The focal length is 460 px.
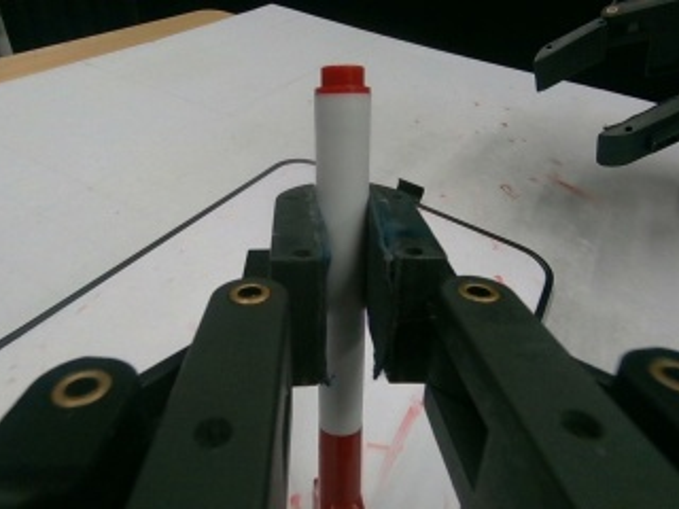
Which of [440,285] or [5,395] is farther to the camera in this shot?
[5,395]

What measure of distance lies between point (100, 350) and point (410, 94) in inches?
12.90

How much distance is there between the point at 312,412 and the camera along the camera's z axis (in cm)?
15.4

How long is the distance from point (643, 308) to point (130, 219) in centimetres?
25.1

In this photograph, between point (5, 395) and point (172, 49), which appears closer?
point (5, 395)

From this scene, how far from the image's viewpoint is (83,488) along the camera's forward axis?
4.3cm

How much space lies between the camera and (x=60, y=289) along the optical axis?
0.181m

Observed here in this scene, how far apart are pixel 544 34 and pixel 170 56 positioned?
400 mm

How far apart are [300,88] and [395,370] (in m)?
0.338

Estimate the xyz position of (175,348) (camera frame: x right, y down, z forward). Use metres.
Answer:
(-0.060, 0.034, 0.165)

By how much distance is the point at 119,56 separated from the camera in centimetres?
38.4

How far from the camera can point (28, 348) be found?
6.15 inches

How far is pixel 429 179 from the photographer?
0.292 metres

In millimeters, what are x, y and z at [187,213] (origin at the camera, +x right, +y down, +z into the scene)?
(-77, -21, 231)

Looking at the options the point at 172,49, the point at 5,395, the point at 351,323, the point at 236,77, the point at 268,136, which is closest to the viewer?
the point at 351,323

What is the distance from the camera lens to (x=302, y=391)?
159mm

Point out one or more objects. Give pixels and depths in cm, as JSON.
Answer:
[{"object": "red marker", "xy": [342, 213], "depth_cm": 9.8}]

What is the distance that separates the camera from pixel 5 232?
0.203m
